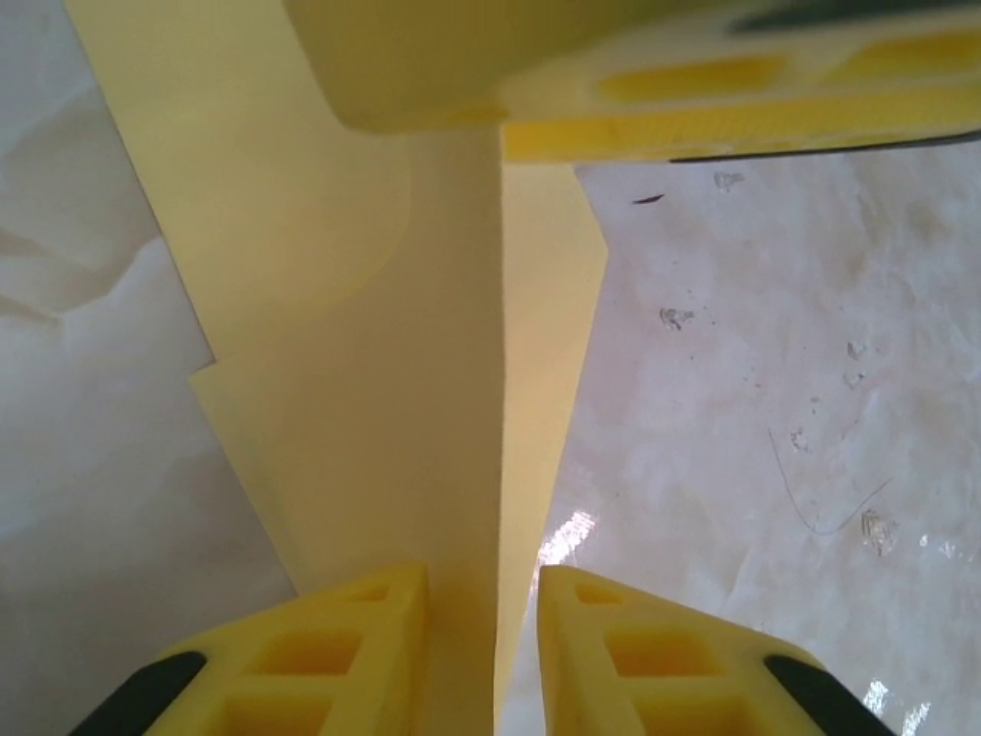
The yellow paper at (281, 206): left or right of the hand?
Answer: Left.
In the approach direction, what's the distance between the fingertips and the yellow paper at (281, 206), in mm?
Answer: About 42mm.
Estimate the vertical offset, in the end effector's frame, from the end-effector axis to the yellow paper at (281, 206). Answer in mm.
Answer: Up: 51mm.
